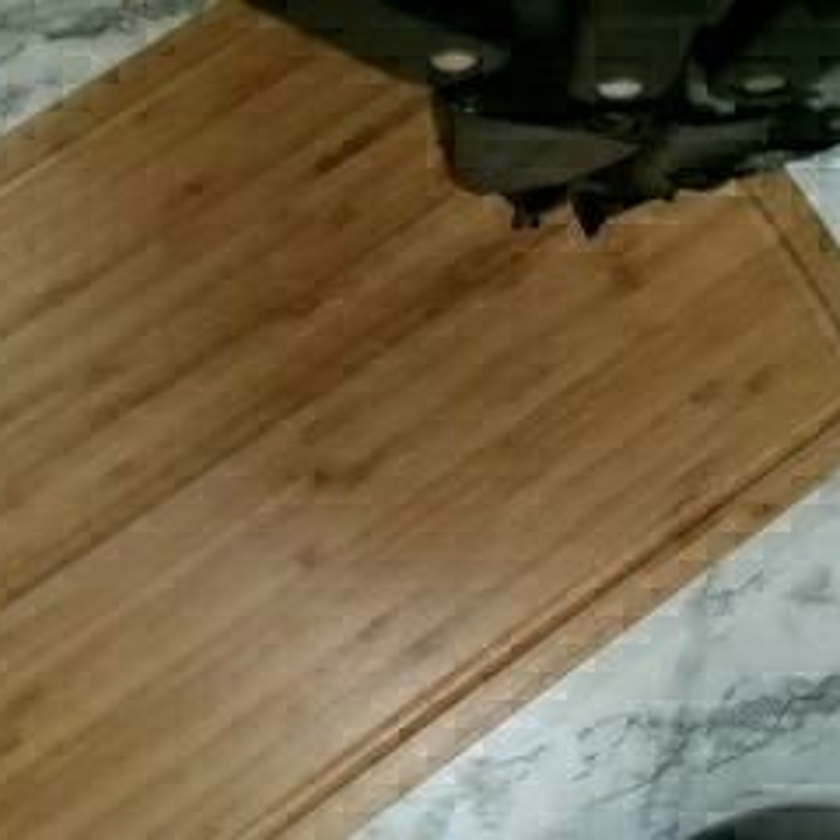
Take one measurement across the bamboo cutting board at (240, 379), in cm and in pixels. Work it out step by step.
True span ≈ 29.0 cm
Opposite edges: (67, 106), (469, 739)
Span in pixels = √((469 - 67)² + (739 - 106)²) = 750 px
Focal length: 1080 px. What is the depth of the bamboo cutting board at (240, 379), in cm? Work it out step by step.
Depth = focal length · true span / span in pixels = 1080 · 29.0 / 750 = 41.8 cm
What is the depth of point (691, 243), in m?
0.422
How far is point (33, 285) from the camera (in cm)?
41.8
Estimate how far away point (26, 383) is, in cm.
41.0
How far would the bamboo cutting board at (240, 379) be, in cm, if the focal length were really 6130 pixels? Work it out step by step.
Depth = focal length · true span / span in pixels = 6130 · 29.0 / 750 = 237.0 cm
